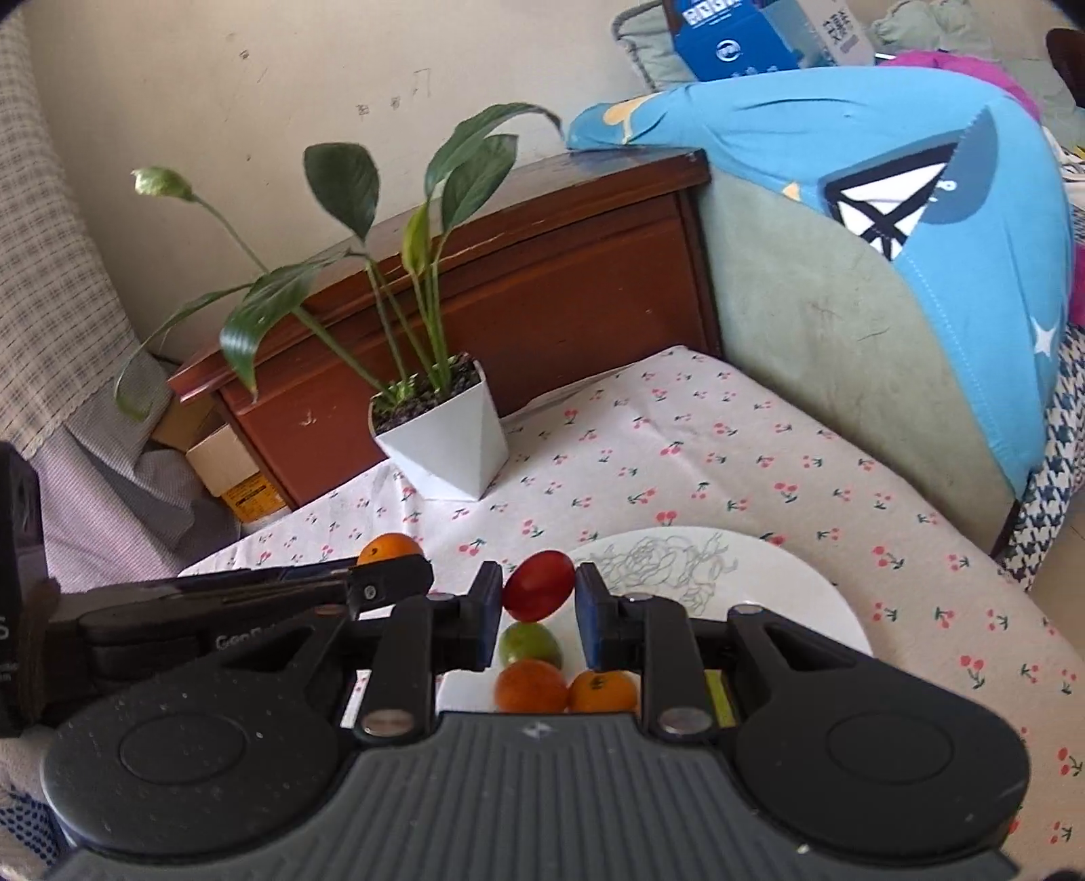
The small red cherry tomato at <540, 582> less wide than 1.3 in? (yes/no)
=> yes
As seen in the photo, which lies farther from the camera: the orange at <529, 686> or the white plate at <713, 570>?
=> the white plate
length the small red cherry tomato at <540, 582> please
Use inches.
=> 0.9 in
